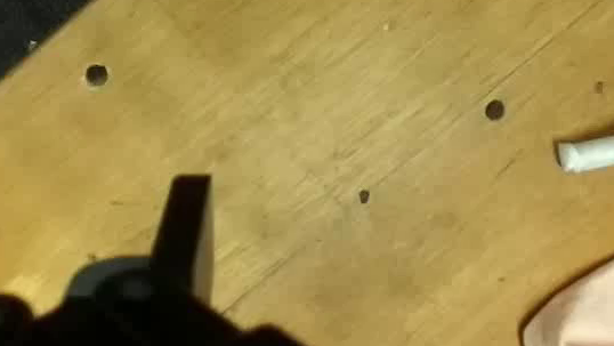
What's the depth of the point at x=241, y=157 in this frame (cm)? 36.6
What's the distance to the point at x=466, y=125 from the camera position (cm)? 37.7
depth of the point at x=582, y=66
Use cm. 37.7
